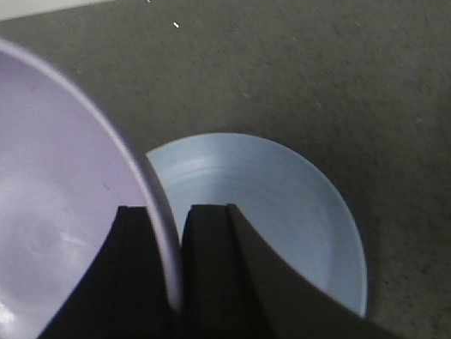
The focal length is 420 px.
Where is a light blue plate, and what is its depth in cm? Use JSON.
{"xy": [291, 203], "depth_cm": 31.0}
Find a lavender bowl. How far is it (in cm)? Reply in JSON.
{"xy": [19, 173], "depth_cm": 15.2}
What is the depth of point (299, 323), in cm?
6.7
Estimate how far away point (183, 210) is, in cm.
35.0
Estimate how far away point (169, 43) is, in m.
0.52
